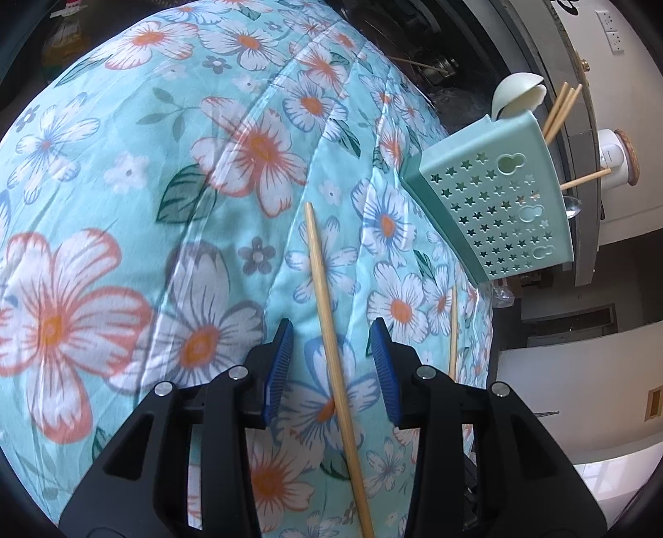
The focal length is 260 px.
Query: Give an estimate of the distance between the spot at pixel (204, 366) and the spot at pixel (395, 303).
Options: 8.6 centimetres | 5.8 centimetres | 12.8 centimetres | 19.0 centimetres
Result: 12.8 centimetres
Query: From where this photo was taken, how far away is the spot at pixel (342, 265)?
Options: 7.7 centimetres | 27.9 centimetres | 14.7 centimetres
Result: 14.7 centimetres
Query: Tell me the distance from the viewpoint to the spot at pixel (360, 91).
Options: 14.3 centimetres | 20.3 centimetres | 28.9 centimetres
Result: 20.3 centimetres
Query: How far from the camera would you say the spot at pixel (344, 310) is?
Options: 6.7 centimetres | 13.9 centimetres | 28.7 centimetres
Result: 13.9 centimetres
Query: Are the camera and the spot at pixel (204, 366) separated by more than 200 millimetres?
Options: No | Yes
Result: No
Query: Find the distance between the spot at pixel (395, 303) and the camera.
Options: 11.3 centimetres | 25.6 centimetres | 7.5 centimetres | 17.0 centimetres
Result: 17.0 centimetres
